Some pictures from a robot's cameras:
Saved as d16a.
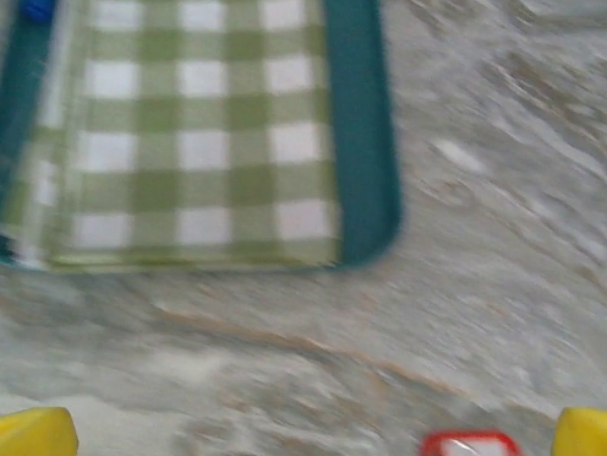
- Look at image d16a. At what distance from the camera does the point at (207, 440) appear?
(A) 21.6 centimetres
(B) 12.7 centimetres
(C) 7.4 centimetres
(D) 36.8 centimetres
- A
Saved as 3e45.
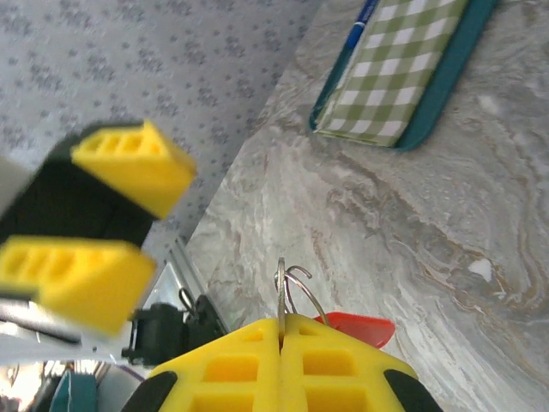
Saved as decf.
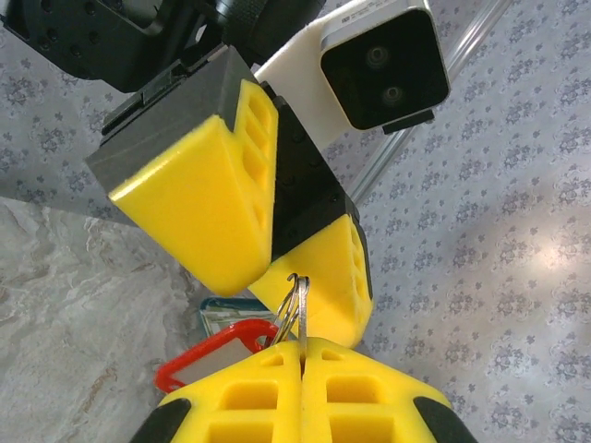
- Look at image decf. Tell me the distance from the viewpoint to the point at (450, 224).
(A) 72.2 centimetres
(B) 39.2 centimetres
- A
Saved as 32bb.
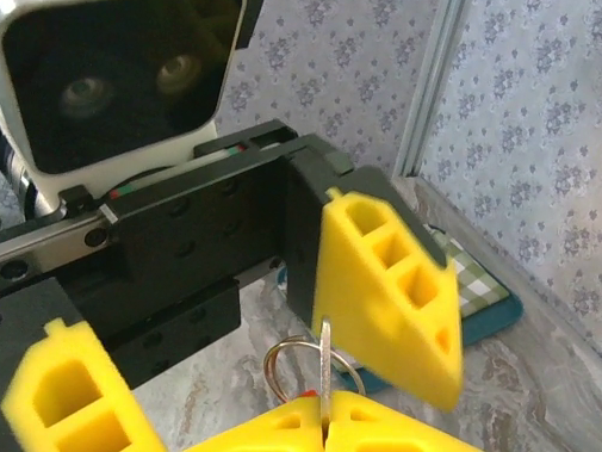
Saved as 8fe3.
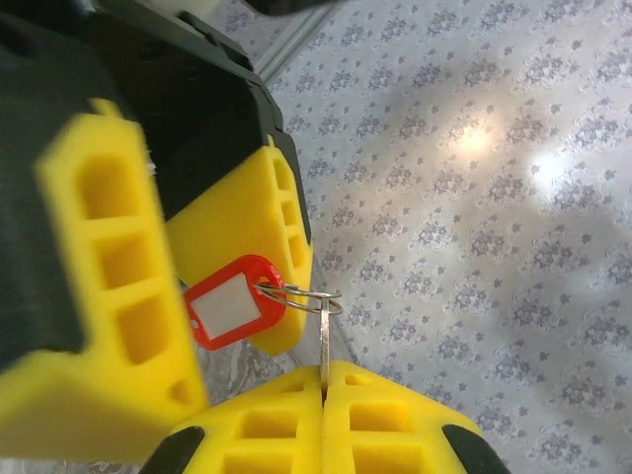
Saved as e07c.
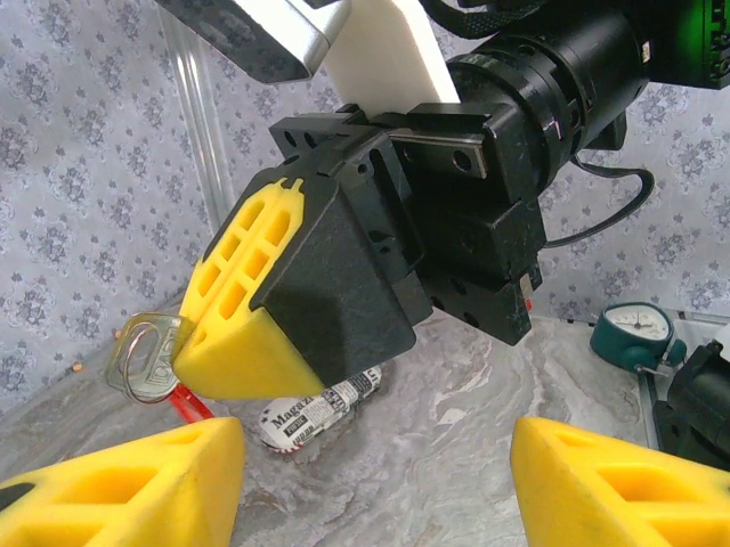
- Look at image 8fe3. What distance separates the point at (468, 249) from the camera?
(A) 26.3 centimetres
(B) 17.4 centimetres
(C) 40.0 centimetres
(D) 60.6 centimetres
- D
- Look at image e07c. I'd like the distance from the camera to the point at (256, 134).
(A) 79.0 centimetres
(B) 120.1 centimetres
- A
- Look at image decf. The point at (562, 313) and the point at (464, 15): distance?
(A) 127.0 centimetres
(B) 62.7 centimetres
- B
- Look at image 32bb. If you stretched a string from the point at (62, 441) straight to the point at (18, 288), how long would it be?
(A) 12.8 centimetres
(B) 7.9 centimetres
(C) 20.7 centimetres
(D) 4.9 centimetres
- D
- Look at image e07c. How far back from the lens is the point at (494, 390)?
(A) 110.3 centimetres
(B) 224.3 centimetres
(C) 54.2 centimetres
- C
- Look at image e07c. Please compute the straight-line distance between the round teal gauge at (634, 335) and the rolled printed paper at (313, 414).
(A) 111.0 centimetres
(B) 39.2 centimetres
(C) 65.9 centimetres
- B
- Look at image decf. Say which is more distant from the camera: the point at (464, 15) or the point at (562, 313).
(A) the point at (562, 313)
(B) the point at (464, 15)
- B
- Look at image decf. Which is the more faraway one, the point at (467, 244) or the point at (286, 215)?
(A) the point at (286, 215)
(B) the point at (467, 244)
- B
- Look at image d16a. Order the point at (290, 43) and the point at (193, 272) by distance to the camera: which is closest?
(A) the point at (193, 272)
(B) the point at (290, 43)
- A
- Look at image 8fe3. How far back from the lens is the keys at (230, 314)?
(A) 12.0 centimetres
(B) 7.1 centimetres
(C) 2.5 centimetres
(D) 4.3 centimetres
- A
